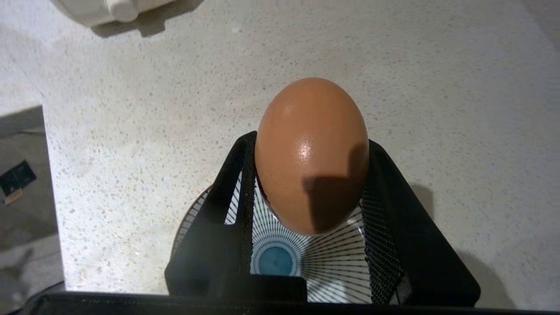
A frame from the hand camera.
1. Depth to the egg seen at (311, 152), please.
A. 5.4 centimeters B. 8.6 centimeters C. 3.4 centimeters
B
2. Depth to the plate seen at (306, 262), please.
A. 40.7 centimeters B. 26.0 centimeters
B
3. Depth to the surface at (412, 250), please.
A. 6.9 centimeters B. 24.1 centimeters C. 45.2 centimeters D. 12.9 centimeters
A
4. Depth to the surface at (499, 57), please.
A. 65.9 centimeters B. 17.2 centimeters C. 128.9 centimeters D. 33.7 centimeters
D
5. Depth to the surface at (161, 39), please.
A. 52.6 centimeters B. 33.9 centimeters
B
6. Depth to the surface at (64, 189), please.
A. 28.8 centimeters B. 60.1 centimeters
A
